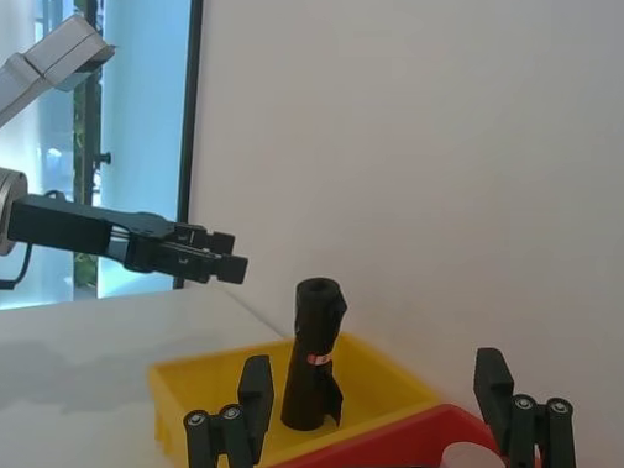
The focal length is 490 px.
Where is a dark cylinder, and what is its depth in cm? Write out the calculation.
Location: (312, 396)
Opposite edges: (309, 430), (327, 279)
Size in pixels = √((327 - 309)² + (430 - 279)²) = 152 px
Actual size ≈ 16.3 cm
Depth = focal length · actual size / size in pixels = 490 · 16.3 / 152 = 52.5 cm
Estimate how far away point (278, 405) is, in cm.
53.9
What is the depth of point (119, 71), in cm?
137.7
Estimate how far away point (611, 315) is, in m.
0.387
